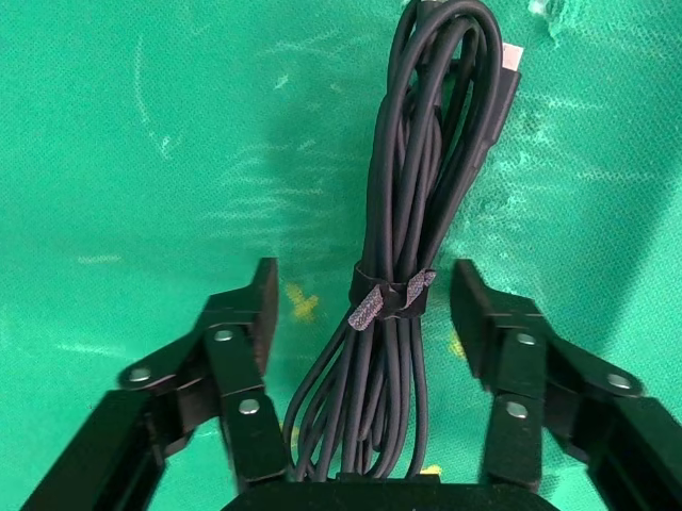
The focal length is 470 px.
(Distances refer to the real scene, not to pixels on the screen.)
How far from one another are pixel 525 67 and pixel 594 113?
2.7 cm

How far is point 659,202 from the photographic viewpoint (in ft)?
0.503

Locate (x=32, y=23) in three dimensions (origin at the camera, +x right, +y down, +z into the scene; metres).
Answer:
(-0.110, -0.083, 0.164)

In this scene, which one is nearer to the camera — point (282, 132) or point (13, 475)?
point (282, 132)

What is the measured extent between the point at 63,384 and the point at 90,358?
0.021 metres

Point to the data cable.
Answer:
(420,202)

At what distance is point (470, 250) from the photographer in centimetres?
16.6

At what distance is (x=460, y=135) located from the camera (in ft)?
0.467

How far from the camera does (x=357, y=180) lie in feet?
0.542

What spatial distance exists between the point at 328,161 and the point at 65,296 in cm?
12.6

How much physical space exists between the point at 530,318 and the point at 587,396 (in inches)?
1.12

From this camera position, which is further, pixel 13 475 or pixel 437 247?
pixel 13 475

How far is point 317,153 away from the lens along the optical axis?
6.48 inches

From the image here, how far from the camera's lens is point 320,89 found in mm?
158

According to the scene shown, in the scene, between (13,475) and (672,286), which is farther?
(13,475)

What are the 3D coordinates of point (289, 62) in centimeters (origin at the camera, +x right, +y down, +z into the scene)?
(-1.7, -6.6, 15.7)

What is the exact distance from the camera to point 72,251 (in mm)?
188

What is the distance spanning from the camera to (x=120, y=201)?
0.179m
